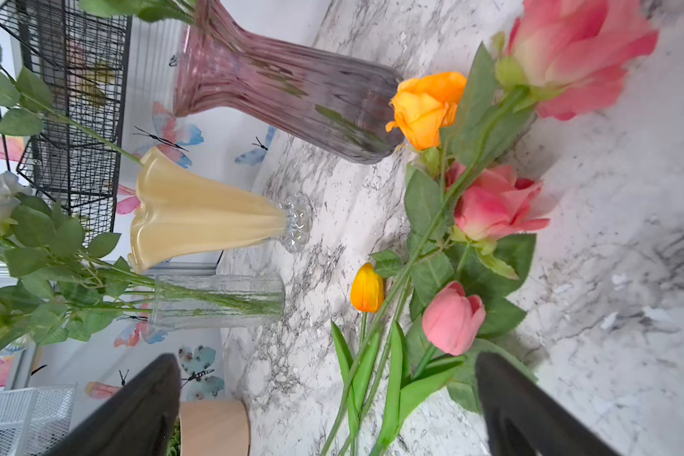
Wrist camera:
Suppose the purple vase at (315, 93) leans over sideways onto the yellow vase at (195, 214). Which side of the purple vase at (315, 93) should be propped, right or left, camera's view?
left
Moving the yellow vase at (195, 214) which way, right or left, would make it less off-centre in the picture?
right
